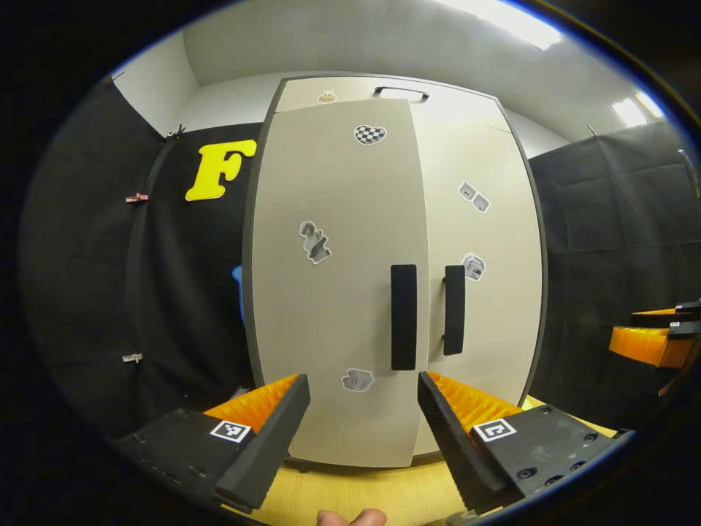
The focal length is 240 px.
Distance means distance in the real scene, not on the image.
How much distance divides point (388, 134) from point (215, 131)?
41.59 inches

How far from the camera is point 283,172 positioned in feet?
1.014

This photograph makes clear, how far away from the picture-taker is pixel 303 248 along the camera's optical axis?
0.291m

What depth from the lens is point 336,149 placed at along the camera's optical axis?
0.957 feet

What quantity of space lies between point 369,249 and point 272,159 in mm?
225

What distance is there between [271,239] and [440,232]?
9.31 inches

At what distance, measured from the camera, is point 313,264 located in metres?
0.286

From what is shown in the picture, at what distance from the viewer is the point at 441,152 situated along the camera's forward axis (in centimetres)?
32.6

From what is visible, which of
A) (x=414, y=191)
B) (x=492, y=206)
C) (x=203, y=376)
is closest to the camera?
(x=414, y=191)

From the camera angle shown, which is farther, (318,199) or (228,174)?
(228,174)

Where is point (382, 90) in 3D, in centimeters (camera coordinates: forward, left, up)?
(37.0, -6.3, 42.2)

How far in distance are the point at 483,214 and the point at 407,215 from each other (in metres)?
0.152

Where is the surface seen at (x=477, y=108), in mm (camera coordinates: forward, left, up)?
(338, -264, 380)

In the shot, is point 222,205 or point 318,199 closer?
point 318,199

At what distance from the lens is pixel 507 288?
1.005 feet

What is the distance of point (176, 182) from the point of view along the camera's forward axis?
750mm

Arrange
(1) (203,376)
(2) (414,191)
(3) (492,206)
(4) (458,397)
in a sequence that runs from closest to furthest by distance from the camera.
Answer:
(4) (458,397) → (2) (414,191) → (3) (492,206) → (1) (203,376)

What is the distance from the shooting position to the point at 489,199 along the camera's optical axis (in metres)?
0.318

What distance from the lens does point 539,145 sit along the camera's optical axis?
932 millimetres

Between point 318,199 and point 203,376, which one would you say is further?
point 203,376

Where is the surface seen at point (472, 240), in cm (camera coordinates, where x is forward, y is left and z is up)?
(31.2, -18.1, 3.8)

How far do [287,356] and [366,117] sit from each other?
405mm

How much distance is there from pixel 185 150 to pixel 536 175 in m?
1.751
